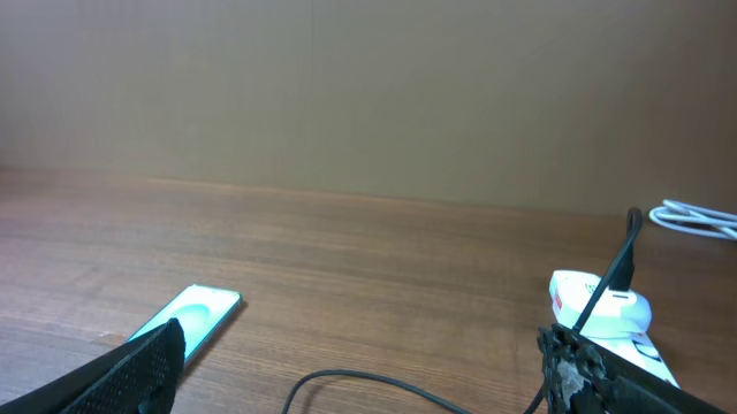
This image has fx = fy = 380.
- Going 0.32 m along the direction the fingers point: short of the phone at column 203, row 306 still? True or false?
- false
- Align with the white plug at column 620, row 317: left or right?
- right
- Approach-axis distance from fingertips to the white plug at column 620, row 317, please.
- 16.7 cm
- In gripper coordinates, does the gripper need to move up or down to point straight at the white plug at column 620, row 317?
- down
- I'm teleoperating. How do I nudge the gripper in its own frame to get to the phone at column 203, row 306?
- left 16.4 cm; down 17.6 cm; forward 22.5 cm
